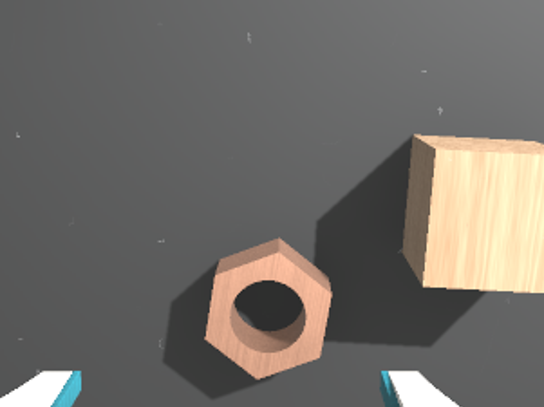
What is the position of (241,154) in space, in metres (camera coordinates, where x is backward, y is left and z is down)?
(-0.265, 0.010, -0.017)

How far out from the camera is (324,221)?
0.269 meters

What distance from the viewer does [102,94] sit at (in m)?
0.262

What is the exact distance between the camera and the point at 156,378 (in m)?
0.281

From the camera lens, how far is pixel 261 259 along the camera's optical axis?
0.251m

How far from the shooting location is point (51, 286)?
0.902ft

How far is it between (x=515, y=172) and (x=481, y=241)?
22 mm

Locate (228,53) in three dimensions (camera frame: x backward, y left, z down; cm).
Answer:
(-25.9, 1.4, -5.0)

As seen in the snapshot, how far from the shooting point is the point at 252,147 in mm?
265

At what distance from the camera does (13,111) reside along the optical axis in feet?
0.865

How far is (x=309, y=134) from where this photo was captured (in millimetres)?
264

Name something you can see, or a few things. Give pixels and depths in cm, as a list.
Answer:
- block (488, 214): 22.6 cm
- nut (268, 344): 26.4 cm
